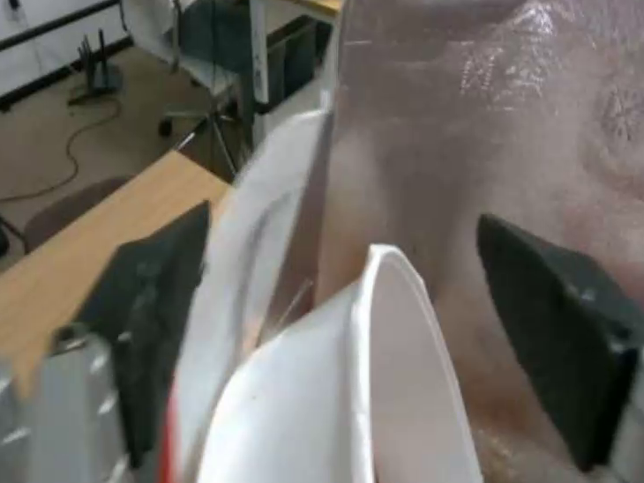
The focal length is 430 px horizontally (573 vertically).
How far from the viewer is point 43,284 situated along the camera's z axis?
1.704 feet

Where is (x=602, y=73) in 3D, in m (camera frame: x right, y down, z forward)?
(0.152, -0.068, 0.236)

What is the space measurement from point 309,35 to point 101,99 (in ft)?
5.712

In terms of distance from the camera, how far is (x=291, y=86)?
5.396 feet

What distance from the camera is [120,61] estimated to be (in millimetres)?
3038

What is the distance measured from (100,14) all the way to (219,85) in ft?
5.782

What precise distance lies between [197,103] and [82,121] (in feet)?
2.241

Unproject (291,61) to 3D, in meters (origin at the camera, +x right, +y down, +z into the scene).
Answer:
(-0.114, -0.501, 1.591)

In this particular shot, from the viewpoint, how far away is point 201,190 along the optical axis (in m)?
0.656

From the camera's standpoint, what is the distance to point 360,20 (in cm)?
25.6

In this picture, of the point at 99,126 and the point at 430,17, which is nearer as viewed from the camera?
the point at 430,17

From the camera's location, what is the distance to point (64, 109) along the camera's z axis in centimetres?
261.4

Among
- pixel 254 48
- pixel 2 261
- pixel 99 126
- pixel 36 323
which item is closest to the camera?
pixel 36 323

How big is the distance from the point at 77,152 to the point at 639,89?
260.8 centimetres

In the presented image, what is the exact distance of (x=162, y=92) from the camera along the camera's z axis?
2.770 m

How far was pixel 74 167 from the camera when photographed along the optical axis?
7.367 ft

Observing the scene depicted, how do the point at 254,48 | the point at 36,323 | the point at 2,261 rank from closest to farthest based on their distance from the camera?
the point at 36,323, the point at 254,48, the point at 2,261

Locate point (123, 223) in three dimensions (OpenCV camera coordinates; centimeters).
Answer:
(-28.3, -1.9, 60.2)

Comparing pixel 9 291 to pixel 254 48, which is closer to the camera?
pixel 9 291

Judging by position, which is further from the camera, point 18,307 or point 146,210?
point 146,210

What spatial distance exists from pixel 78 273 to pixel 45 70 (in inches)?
109.78

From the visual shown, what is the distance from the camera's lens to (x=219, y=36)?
5.271 ft

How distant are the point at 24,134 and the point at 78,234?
2.357m
